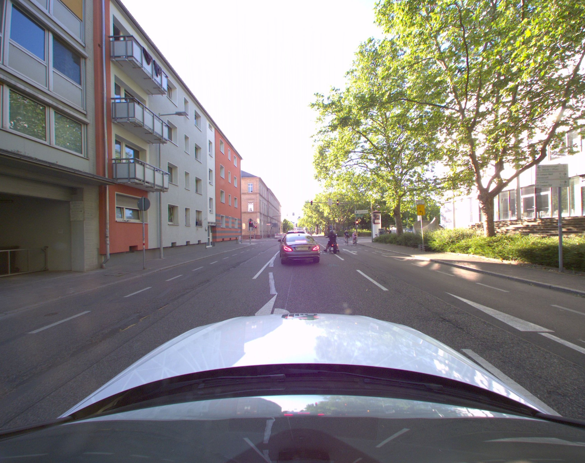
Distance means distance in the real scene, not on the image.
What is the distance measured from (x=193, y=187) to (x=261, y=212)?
33919 millimetres

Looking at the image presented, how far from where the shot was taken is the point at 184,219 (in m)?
16.4

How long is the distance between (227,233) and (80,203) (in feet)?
55.2

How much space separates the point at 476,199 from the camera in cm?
1141

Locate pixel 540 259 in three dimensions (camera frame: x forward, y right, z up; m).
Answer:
(7.96, 8.89, -1.05)

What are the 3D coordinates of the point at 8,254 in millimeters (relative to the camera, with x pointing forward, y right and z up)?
(8568, -11296, -944)

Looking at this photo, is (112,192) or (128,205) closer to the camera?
(112,192)

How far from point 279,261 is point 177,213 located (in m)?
8.88

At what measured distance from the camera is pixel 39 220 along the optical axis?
9062mm

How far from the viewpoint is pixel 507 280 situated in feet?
22.4

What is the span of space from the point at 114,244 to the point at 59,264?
1929 millimetres

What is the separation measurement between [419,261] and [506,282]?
171 inches

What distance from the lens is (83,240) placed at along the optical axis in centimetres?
888

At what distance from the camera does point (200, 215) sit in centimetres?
1914

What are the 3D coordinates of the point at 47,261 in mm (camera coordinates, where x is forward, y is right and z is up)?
(9020, -10248, -1258)

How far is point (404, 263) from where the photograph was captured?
10238mm

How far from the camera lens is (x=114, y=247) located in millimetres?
10058

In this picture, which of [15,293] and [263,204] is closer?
[15,293]

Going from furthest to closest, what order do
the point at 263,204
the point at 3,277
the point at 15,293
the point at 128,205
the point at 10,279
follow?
the point at 263,204 → the point at 128,205 → the point at 3,277 → the point at 10,279 → the point at 15,293

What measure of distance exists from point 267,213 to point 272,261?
49632mm

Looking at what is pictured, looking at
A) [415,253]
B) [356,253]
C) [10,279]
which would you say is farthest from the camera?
[356,253]

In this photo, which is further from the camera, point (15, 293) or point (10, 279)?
point (10, 279)

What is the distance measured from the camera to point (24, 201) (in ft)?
29.8
